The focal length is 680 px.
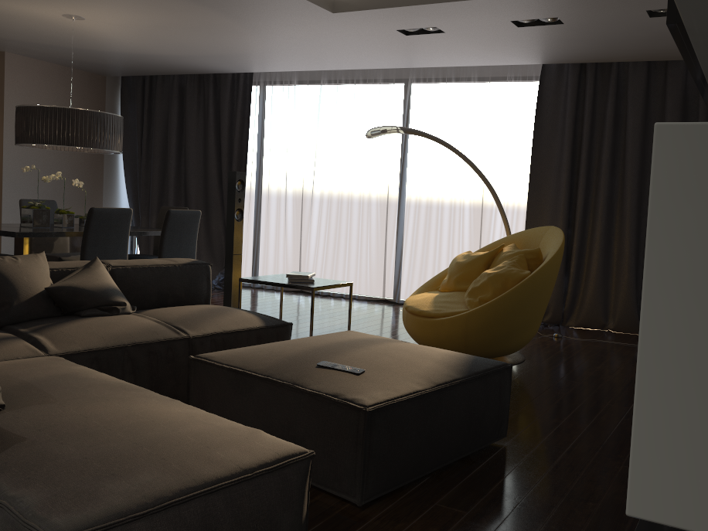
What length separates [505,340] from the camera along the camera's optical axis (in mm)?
4465

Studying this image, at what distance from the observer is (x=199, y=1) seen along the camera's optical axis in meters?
5.05

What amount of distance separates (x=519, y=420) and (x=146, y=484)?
233cm

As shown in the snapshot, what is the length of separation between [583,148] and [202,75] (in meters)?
4.73

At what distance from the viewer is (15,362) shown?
2752 millimetres

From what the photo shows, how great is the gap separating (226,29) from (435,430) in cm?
435

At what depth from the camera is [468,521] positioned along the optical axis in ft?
7.83

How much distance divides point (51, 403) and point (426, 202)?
18.3 ft

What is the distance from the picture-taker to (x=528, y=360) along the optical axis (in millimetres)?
4977

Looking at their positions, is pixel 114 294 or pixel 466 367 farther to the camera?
pixel 114 294

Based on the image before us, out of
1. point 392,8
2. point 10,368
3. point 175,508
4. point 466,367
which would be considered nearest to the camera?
point 175,508

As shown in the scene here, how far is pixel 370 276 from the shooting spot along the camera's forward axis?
7.68m

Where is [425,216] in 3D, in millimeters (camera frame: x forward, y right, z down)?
(7392, 783, -542)

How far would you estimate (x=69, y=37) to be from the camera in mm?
6609

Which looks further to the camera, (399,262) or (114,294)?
(399,262)

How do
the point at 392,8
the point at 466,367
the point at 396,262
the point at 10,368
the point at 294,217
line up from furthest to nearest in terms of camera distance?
1. the point at 294,217
2. the point at 396,262
3. the point at 392,8
4. the point at 466,367
5. the point at 10,368

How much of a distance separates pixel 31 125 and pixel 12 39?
1.92 meters

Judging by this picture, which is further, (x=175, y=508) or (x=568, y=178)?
(x=568, y=178)

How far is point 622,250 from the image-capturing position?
20.2ft

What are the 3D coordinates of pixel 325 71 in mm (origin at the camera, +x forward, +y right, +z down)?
(7792, -318, -2222)

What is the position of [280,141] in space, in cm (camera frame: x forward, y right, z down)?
(820, -87, -148)

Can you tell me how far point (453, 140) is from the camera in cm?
721

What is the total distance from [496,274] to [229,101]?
4815 millimetres
